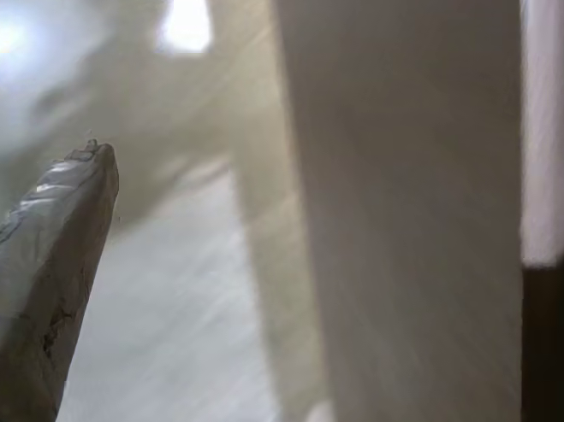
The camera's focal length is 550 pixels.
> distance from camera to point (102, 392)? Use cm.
About 32.2 cm.
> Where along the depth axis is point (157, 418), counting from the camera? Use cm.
Somewhere near 33.6 cm.
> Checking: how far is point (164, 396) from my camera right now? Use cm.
Maybe 33.4 cm.
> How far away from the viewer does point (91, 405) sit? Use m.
Around 0.324 m.
